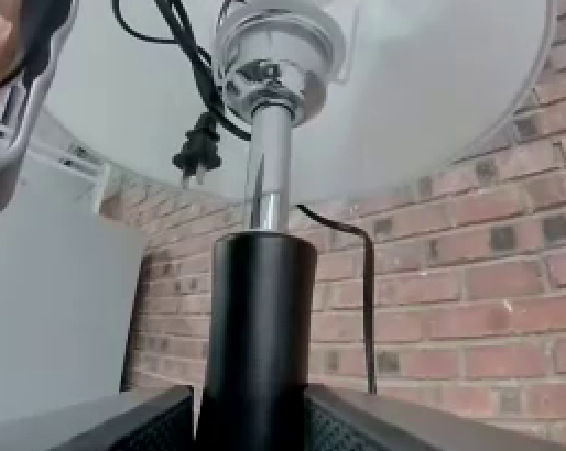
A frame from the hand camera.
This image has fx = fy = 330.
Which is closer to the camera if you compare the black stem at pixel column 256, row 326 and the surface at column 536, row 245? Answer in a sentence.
The black stem at pixel column 256, row 326 sits closer.
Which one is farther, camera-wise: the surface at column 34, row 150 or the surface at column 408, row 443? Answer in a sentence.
My answer is the surface at column 34, row 150.
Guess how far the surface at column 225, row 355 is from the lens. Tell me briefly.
9.9 centimeters from the camera.
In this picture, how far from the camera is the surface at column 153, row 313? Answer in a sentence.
It's 99.9 centimeters away.
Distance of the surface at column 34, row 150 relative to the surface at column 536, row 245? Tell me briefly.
About 177.7 centimeters apart.
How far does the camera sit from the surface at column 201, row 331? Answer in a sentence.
Its depth is about 83.1 centimeters.
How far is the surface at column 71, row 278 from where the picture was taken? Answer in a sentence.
I'd say 82.1 centimeters.
